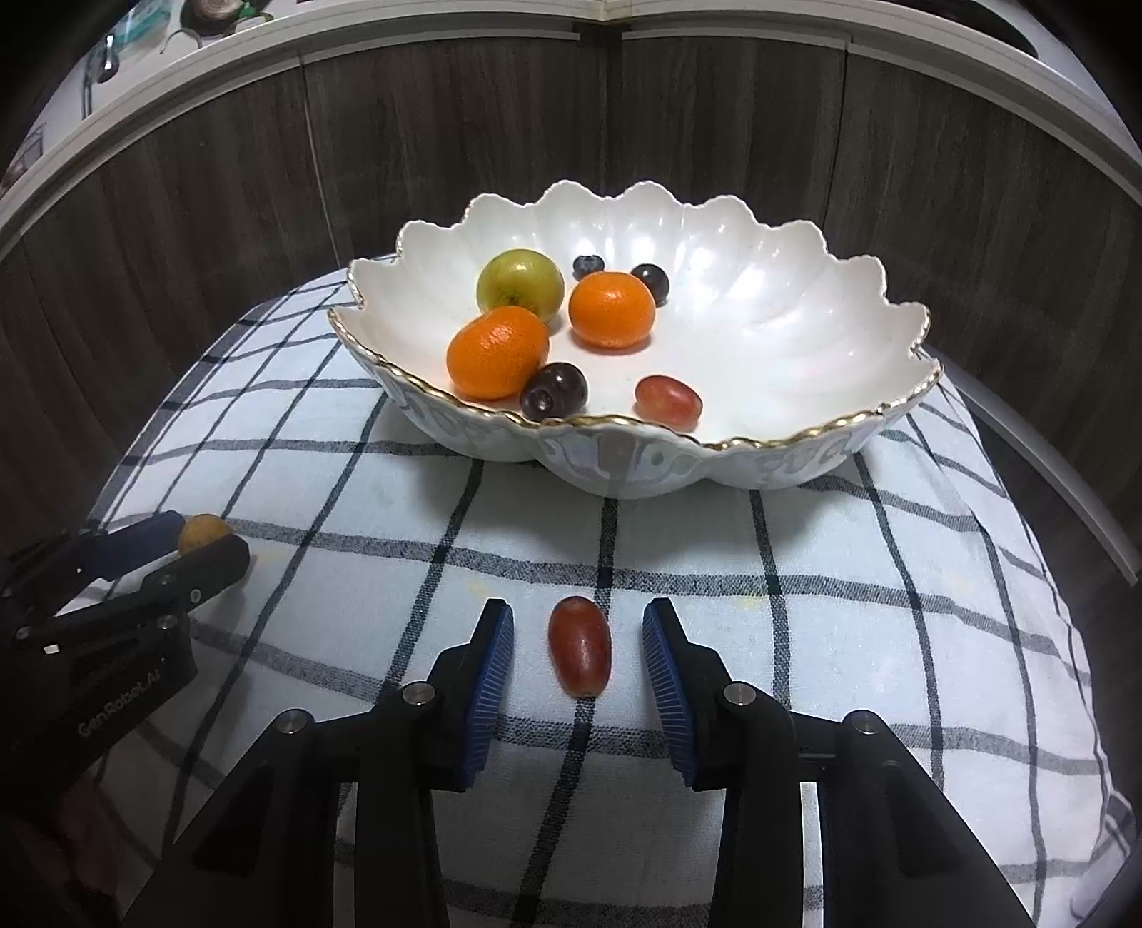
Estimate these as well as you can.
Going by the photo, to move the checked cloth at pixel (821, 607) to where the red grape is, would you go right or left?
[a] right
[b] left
b
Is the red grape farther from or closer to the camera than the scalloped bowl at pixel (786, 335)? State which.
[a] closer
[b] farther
a
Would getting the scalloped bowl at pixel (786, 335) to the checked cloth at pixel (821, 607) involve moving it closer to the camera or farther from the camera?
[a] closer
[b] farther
a
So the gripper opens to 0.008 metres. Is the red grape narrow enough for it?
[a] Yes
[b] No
b
